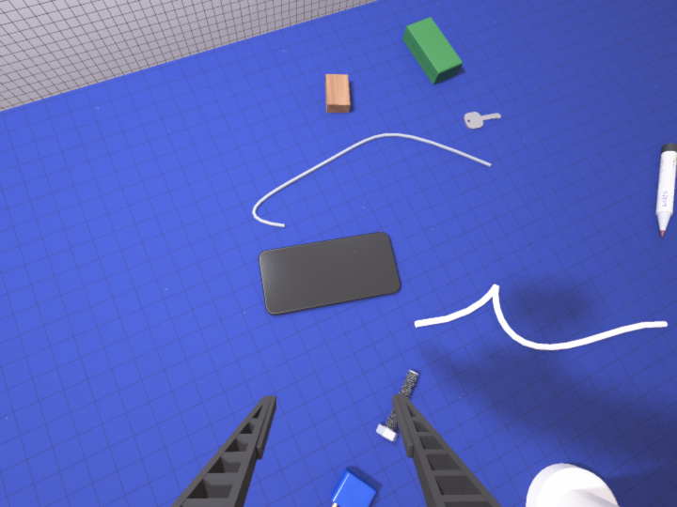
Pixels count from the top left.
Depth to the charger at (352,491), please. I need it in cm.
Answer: About 36.5 cm
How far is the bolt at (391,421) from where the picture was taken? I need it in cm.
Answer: About 38.9 cm
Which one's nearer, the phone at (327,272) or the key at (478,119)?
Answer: The phone
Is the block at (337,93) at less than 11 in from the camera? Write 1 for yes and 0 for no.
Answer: 0
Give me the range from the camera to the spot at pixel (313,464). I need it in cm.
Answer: About 38.4 cm
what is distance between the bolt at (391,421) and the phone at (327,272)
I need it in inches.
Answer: About 6.6 in
